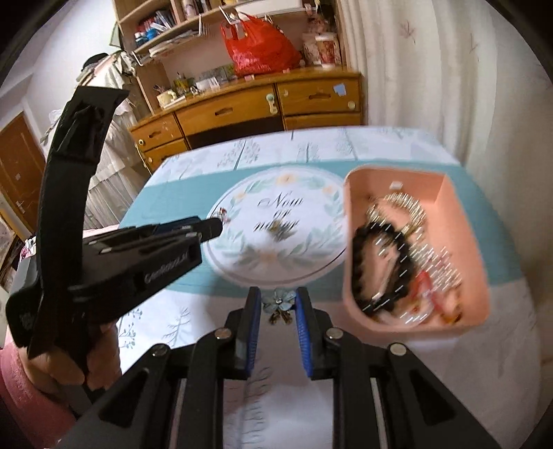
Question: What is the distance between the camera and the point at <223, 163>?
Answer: approximately 38.4 cm

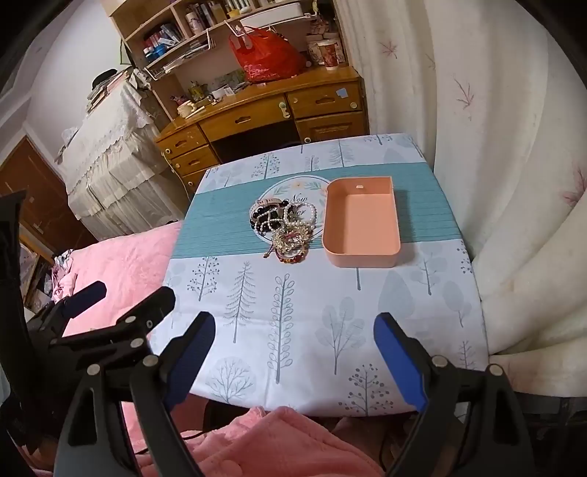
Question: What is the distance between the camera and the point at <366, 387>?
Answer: approximately 27.5 cm

